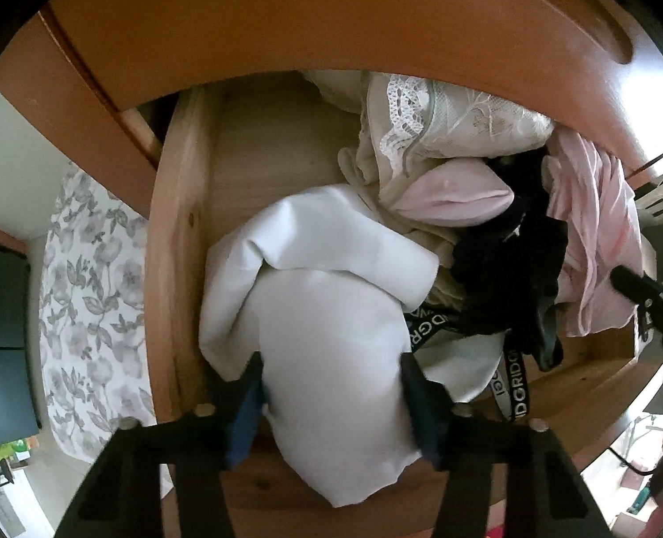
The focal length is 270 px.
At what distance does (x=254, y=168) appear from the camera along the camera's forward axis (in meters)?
0.182

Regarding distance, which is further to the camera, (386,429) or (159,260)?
(159,260)

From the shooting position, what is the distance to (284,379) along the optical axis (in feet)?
0.310

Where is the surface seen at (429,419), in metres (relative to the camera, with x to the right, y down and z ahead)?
(0.030, 0.044, 0.069)

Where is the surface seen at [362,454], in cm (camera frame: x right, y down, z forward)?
(1.1, 6.6, 8.1)

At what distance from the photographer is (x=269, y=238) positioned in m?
0.104

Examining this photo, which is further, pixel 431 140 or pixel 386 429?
pixel 431 140

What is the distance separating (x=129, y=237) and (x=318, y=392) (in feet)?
1.332

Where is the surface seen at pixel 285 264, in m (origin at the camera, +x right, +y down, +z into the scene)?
(-0.018, -0.002, 0.108)

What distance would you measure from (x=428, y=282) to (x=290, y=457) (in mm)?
92

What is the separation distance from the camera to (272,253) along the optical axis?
105 mm

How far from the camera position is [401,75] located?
0.316 ft

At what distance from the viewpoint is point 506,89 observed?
8.3 cm

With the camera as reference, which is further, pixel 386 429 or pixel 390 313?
pixel 390 313

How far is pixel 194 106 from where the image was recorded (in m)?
0.136

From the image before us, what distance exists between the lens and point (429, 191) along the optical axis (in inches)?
4.97

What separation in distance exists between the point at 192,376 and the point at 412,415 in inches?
4.41

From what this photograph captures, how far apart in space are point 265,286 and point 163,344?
0.186 ft

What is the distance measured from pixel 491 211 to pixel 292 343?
0.111 m

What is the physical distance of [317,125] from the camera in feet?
0.634

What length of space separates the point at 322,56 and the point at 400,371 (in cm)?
12.2
